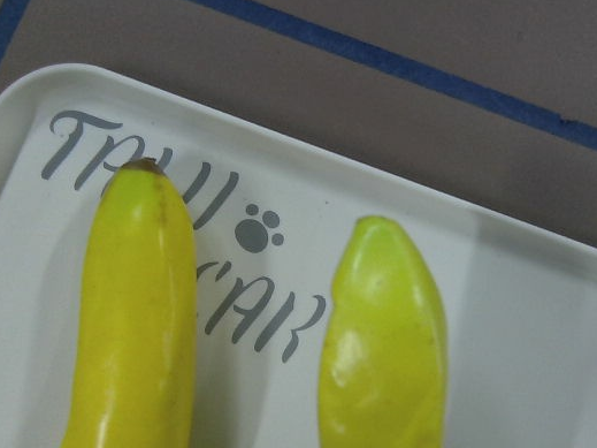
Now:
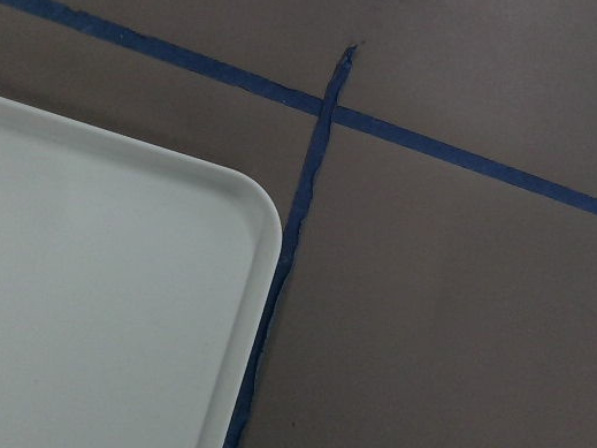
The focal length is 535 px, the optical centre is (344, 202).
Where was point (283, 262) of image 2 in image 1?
out of view
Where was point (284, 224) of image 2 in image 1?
out of view
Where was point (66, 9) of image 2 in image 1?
out of view
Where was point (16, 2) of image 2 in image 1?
[579, 138]
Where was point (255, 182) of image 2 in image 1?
out of view
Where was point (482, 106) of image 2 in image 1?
out of view
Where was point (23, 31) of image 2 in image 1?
[587, 169]
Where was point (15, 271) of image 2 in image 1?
[589, 441]
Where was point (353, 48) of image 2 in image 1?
out of view
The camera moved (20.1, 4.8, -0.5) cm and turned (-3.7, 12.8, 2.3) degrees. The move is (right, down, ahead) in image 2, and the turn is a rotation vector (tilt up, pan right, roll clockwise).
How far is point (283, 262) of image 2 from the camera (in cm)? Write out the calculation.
In image 1: out of view, so can't triangulate
Depth ≈ 27.9 cm
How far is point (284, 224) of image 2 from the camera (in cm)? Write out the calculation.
In image 1: out of view, so can't triangulate
Depth ≈ 28.1 cm
